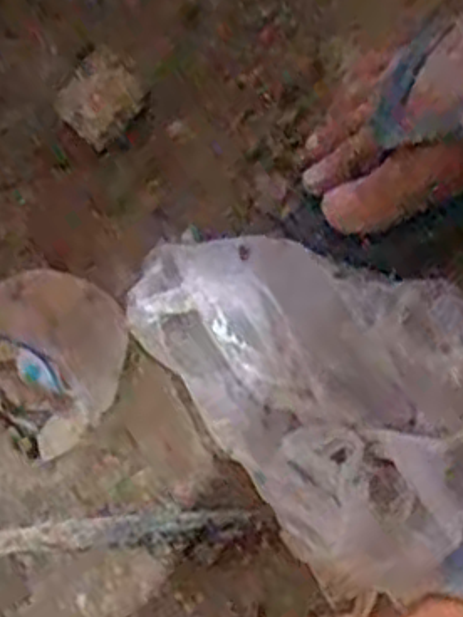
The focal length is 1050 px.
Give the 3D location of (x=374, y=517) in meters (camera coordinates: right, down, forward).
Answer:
(0.070, 0.102, 0.503)

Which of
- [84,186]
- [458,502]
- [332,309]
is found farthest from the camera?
[84,186]

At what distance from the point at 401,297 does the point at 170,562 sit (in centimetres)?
17.9

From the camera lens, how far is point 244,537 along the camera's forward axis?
1.672ft

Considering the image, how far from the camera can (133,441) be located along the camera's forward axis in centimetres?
54.6

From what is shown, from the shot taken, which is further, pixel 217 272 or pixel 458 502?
pixel 217 272

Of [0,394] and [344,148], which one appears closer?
[0,394]

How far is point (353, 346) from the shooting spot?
542mm

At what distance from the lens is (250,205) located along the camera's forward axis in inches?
25.10

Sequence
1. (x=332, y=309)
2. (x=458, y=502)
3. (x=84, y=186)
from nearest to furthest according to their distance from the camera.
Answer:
(x=458, y=502)
(x=332, y=309)
(x=84, y=186)

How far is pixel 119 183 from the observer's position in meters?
0.627

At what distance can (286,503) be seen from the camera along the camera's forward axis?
0.509m

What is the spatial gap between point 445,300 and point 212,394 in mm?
129

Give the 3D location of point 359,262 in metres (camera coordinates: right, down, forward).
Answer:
(0.068, -0.024, 0.553)

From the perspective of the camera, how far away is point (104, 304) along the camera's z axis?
0.574 meters

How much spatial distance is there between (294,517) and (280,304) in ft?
0.373

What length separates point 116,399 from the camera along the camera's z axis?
54.3 centimetres

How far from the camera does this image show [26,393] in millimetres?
512

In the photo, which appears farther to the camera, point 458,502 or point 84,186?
point 84,186

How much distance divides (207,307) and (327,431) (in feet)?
0.294

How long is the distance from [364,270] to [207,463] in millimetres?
130

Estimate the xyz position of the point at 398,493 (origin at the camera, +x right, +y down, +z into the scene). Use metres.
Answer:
(0.082, 0.091, 0.507)

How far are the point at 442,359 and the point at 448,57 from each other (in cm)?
16.9
